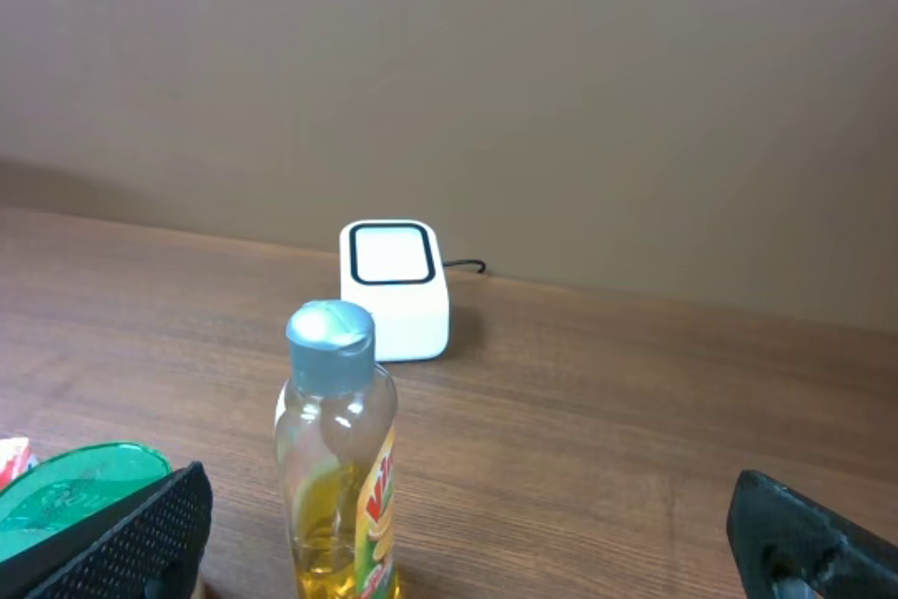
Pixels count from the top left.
<question>If a sideways scanning beam hits the green-lidded round jar at pixel x=88, y=476 after the bottle at pixel x=340, y=398, is it travelling toward the left or right?</question>
<answer>left</answer>
<question>Is 'go left' good advice for getting the gripper to the green-lidded round jar at pixel x=88, y=476, judging by the camera view?</question>
<answer>yes</answer>
